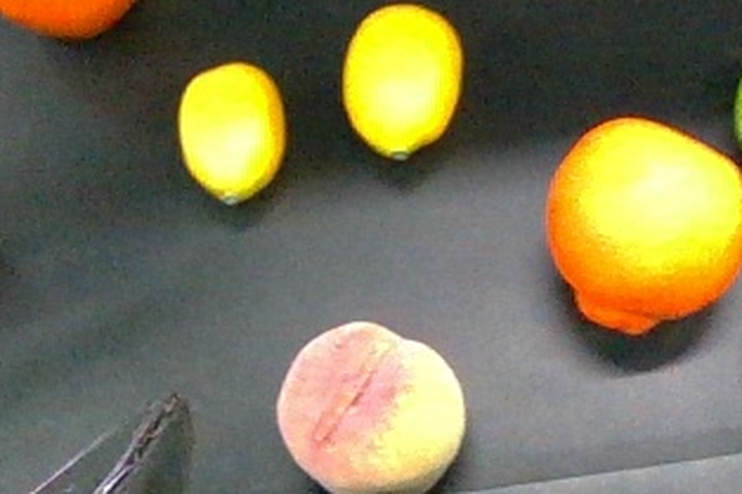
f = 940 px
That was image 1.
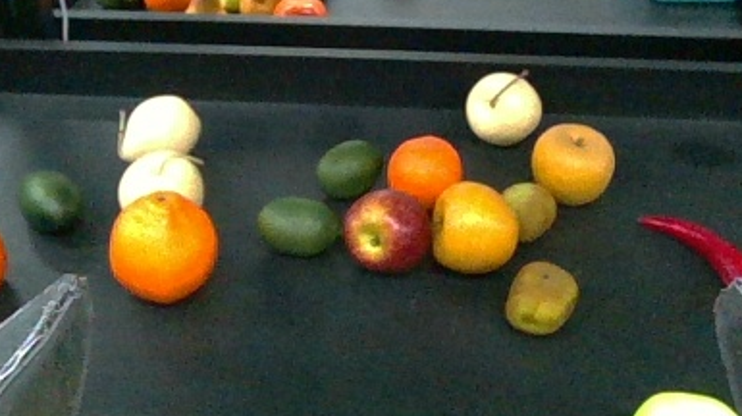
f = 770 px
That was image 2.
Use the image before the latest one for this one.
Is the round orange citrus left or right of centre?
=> Right.
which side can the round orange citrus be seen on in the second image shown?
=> Left.
